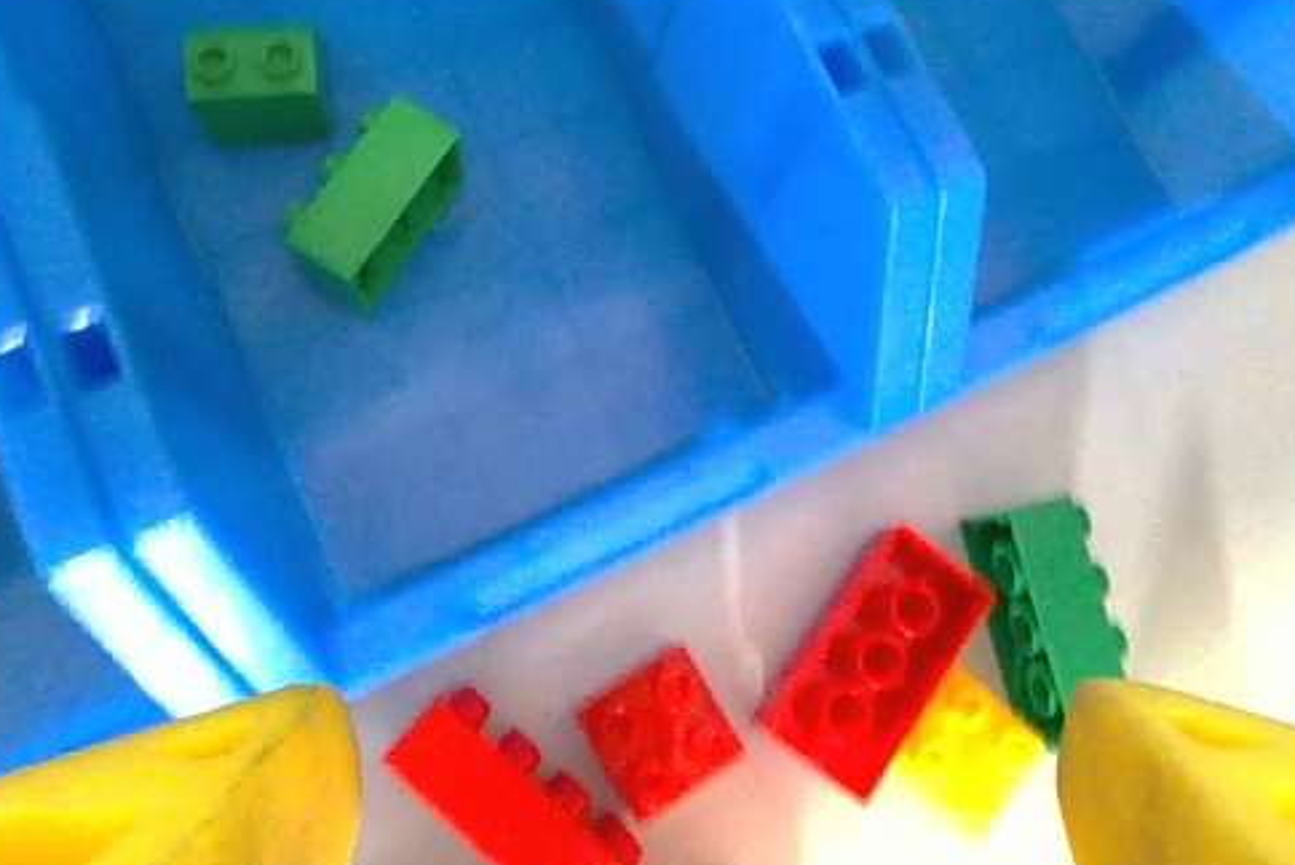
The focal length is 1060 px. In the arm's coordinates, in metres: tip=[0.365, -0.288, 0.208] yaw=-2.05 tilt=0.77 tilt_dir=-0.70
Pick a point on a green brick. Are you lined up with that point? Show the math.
Green brick: pixel (383, 194)
Going straight down, the gripper lands at: (565, 693)
Gap right in the picture ≈ -0.050 m
Gap up in the picture ≈ 0.120 m
Picture right, in the arm's axes = (cos(yaw), sin(yaw)) = (cos(-2.05), sin(-2.05)) = (-0.461, -0.887)
Picture up, in the arm's axes = (-sin(yaw), cos(yaw)) = (0.887, -0.461)
Move = gap right × picture right + gap up × picture up = -0.050 × (-0.461, -0.887) + 0.120 × (0.887, -0.461) = (0.129, -0.011) m
Goal = tip + move = (0.365, -0.288) + (0.129, -0.011) = (0.494, -0.299) m
Length of the move = √(0.129² + (-0.011)²) = 0.129 m
Lined up (within 0.02 m)? 0.129 ≥ 0.02, so no
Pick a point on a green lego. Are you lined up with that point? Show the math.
Green lego: pixel (1055, 641)
Going straight down, the gripper lands at: (565, 693)
Gap right in the picture ≈ 0.121 m
Gap up in the picture ≈ 0.011 m
Picture right, in the arm's axes = (cos(yaw), sin(yaw)) = (cos(-2.05), sin(-2.05)) = (-0.461, -0.887)
Picture up, in the arm's axes = (-sin(yaw), cos(yaw)) = (0.887, -0.461)
Move = gap right × picture right + gap up × picture up = 0.121 × (-0.461, -0.887) + 0.011 × (0.887, -0.461) = (-0.046, -0.112) m
Goal = tip + move = (0.365, -0.288) + (-0.046, -0.112) = (0.319, -0.400) m
Length of the move = √((-0.046)² + (-0.112)²) = 0.121 m
Lined up (within 0.02 m)? 0.121 ≥ 0.02, so no
